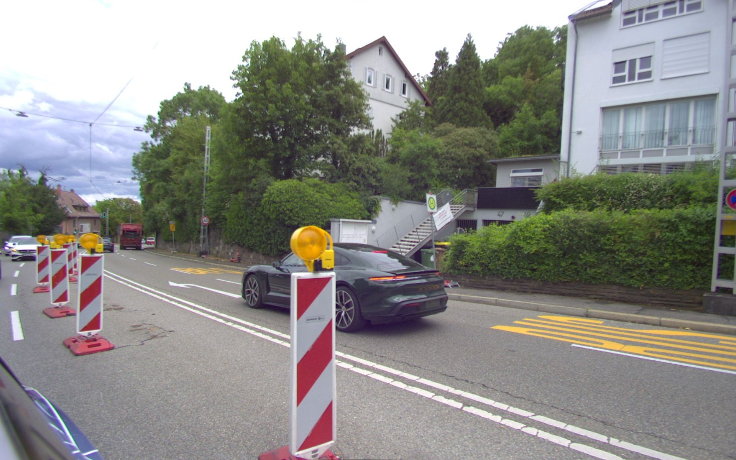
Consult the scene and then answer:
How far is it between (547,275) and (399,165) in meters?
11.8

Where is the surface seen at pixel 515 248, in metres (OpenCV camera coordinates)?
(4.28, 0.54, 10.69)

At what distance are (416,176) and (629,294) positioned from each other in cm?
1516

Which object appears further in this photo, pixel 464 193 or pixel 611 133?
pixel 464 193

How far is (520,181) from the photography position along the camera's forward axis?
1010 inches

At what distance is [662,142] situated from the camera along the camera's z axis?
18290 mm

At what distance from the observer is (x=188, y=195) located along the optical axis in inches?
1201

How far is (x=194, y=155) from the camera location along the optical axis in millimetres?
30673

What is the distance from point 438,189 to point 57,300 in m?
19.7

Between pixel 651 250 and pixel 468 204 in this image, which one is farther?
pixel 468 204

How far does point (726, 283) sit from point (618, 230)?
85.7 inches

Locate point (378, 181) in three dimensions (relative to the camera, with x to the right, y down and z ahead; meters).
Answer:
(0.96, -2.73, 22.62)

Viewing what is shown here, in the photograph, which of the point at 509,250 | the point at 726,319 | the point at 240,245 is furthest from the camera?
the point at 240,245

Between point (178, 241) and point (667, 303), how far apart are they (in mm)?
35893

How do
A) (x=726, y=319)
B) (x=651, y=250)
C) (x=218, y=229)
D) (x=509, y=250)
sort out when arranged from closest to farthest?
(x=726, y=319) → (x=651, y=250) → (x=509, y=250) → (x=218, y=229)

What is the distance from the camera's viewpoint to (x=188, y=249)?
108 ft

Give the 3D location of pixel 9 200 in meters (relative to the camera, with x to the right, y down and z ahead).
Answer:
(-55.04, -4.22, 59.57)

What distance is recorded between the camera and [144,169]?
48.0 metres

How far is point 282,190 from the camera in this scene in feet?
57.8

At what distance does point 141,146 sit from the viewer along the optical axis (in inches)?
1971

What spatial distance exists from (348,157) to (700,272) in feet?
50.0

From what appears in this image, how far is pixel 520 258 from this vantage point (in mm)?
10622

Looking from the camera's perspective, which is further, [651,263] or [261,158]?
[261,158]
